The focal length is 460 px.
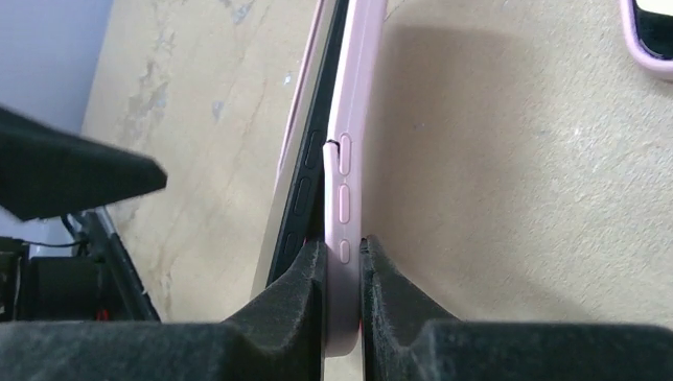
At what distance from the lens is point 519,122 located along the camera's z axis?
16.6cm

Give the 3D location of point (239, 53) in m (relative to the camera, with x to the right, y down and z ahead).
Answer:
(-0.068, -0.096, 0.321)

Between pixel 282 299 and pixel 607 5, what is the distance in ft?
0.47

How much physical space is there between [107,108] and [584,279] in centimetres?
53.7

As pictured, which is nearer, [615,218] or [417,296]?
[417,296]

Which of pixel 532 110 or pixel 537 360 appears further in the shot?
pixel 532 110

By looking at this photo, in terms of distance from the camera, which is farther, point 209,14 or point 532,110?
point 209,14

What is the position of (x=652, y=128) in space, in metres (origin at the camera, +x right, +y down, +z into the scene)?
(0.096, -0.019, 0.135)

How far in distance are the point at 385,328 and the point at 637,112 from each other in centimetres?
11.7

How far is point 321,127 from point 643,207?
102 mm

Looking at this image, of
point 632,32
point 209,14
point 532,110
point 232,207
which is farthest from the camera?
point 209,14

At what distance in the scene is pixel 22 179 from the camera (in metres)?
0.18

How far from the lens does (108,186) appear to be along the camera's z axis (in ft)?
0.63

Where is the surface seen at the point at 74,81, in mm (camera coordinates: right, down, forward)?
(-347, -144, 609)

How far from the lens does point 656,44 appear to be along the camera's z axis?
0.13 m

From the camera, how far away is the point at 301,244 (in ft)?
0.46

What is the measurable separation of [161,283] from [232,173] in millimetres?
134

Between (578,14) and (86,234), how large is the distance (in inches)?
20.17

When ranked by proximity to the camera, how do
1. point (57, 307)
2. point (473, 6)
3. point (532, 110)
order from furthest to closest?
point (57, 307), point (473, 6), point (532, 110)

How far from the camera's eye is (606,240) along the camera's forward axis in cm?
14.1

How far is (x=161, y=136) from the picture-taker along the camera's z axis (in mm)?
408

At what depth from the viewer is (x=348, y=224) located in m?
0.13

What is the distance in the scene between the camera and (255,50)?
30.6 centimetres
